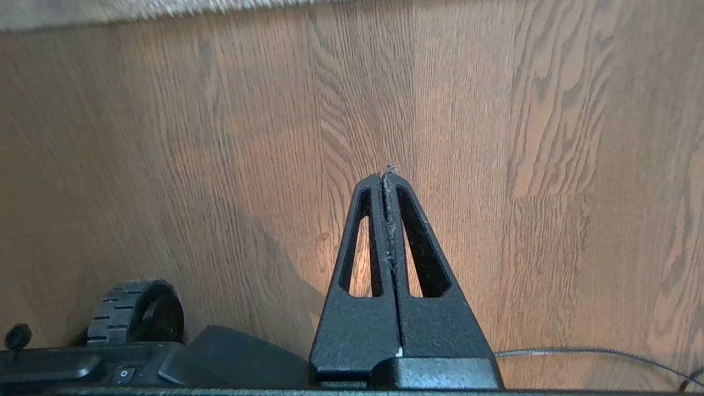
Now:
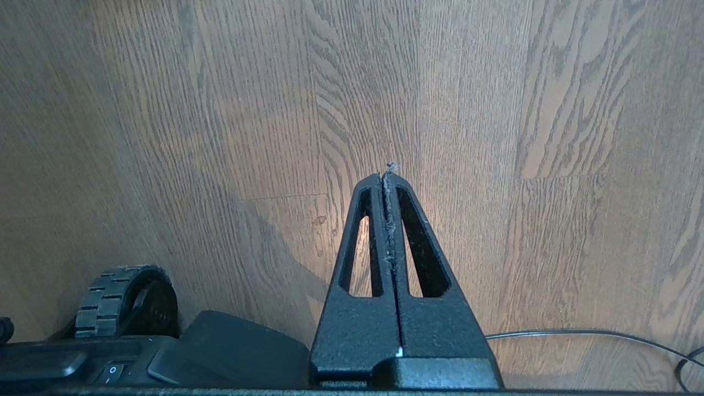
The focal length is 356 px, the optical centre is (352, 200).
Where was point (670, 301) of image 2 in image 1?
[665, 319]
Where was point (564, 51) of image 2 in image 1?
[545, 80]
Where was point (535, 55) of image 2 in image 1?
[519, 83]
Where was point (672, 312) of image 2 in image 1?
[669, 330]
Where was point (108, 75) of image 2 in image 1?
[133, 101]
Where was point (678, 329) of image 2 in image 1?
[677, 348]
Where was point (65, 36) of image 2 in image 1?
[98, 68]
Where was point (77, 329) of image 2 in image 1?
[88, 338]
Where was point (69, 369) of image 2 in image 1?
[83, 371]
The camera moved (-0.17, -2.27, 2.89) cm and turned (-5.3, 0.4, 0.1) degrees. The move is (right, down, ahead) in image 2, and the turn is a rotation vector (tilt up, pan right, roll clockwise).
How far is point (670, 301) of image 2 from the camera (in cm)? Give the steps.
Match in image 1: (665, 319)
Lens distortion: small
Corrected for the turn = (665, 319) rotated by (5.3, -0.4, -0.1) degrees = (653, 282)
Shift in y = 282 − 301 = -19 px
Pixels from centre = 282 − 200 = 82 px
Depth = (focal length × move down − pixels from centre × move ahead) ÷ shift = (356 × (-2.27) − 82 × 2.89) ÷ (-19) = (-808.12 − 236.98) ÷ (-19) = -1045.1 ÷ (-19) = 55.0 cm
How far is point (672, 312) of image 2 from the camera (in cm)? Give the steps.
Match in image 1: (669, 330)
Lens distortion: small
Corrected for the turn = (669, 330) rotated by (5.3, -0.4, -0.1) degrees = (656, 293)
Shift in y = 293 − 312 = -19 px
Pixels from centre = 293 − 200 = 93 px
Depth = (focal length × move down − pixels from centre × move ahead) ÷ shift = (356 × (-2.27) − 93 × 2.89) ÷ (-19) = (-808.12 − 268.77) ÷ (-19) = -1076.89 ÷ (-19) = 56.7 cm
